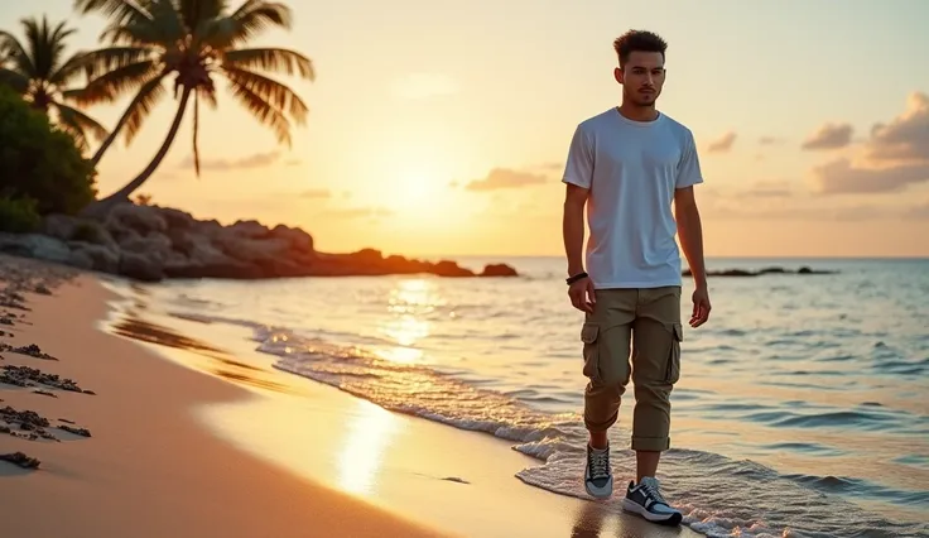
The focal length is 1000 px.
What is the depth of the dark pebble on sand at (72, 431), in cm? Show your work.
Opposite edges: (57, 426), (91, 435)
Real size ≈ 14.8 cm
Apparent size = √((91 - 57)² + (435 - 426)²) = 35 px
Distance = focal length · real size / apparent size = 1000 · 14.8 / 35 = 422.9 cm
